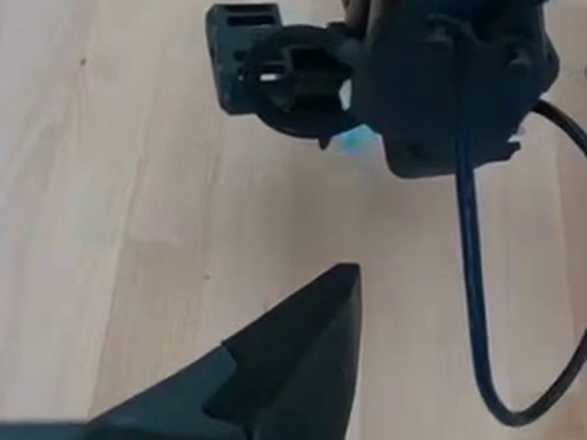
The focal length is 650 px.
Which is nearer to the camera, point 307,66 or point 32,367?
point 307,66

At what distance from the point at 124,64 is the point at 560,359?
1.110ft

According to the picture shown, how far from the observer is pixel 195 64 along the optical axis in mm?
446

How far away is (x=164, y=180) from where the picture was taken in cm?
41.3

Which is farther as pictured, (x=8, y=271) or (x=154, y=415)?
(x=8, y=271)

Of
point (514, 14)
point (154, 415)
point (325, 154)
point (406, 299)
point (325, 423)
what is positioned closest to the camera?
point (154, 415)

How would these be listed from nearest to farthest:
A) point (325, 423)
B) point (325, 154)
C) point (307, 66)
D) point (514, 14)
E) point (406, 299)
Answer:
point (325, 423), point (514, 14), point (307, 66), point (406, 299), point (325, 154)

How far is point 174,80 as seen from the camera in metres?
0.44

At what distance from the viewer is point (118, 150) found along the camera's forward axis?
0.42m

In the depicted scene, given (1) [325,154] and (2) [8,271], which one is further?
(1) [325,154]

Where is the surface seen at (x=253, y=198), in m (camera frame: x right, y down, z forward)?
(-0.023, -0.014, 0.415)

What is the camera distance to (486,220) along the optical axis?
0.42 meters

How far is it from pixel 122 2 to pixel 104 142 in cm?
10.6

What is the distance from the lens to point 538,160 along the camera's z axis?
1.466ft

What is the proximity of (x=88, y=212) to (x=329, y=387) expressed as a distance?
336mm

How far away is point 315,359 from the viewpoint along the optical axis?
81 millimetres

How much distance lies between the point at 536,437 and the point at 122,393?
0.24 meters

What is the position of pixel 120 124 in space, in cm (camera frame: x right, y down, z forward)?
(-10.4, -6.0, 42.5)

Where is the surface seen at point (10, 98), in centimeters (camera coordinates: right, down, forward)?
(-16.6, -7.4, 42.4)

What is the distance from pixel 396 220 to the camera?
16.46 inches

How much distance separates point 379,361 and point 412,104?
0.21 m

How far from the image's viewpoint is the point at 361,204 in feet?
1.38
